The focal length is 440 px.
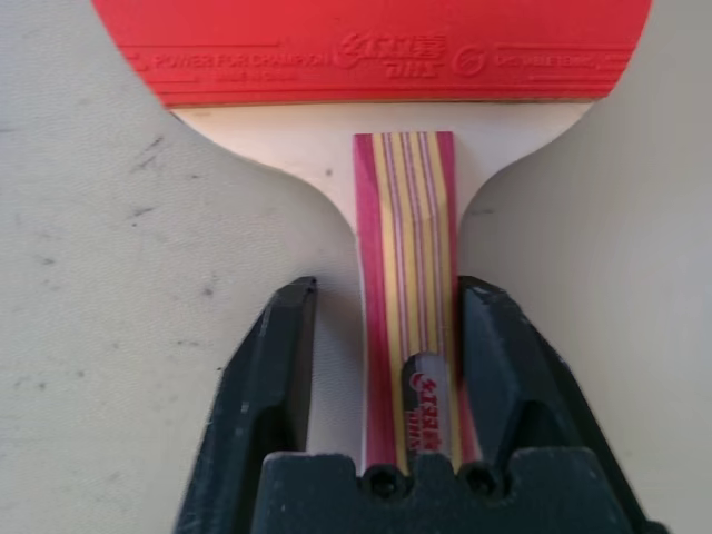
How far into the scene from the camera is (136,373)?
12.1 cm

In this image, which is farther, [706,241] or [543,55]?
[706,241]

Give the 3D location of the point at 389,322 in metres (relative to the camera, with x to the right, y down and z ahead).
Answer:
(0.010, 0.013, 0.105)

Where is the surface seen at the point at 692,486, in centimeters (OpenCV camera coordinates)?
(11.4, 7.4, 14.5)

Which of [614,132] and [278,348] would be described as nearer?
[278,348]

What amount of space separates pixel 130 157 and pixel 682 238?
16.8 cm

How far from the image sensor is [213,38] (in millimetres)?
94

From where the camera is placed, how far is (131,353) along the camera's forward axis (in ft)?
0.396

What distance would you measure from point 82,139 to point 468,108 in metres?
0.100

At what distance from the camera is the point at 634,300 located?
138 millimetres

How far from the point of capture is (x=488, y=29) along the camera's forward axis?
0.097 meters

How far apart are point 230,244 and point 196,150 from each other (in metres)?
0.027

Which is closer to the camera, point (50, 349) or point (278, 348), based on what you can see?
point (278, 348)

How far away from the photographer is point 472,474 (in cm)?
6.1

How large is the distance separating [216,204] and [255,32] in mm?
46

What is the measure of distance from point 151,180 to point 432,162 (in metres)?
0.075

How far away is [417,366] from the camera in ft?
0.347

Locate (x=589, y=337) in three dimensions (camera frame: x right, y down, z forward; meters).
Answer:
(0.075, 0.022, 0.137)

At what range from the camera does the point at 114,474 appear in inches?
4.82

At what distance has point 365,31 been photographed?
9.5 centimetres

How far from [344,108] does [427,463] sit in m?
0.077
